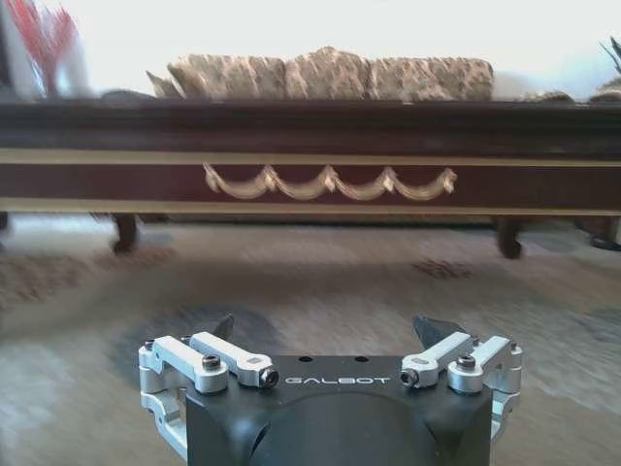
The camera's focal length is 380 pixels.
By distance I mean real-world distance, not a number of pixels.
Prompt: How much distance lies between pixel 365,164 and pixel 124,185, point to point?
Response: About 0.45 meters.

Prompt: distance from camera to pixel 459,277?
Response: About 1.27 meters.

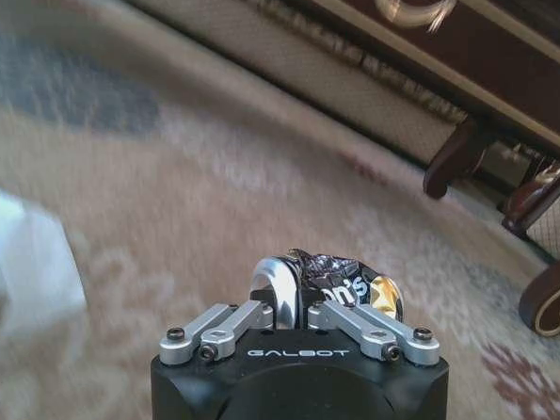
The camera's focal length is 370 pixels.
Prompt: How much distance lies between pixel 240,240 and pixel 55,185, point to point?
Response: About 0.23 meters.

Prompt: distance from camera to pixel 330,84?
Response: About 1.66 meters.

